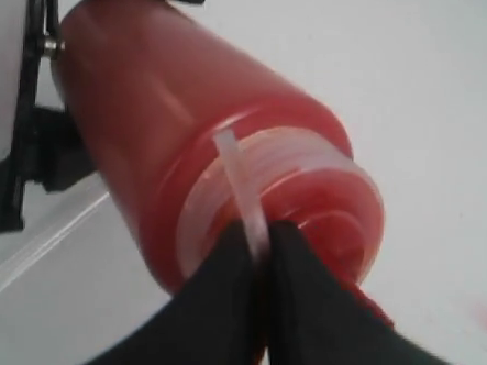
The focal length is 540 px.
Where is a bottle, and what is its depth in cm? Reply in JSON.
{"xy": [151, 84], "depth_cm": 16.0}
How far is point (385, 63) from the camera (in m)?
0.448
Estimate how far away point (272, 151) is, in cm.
13.2
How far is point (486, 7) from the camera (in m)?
0.467
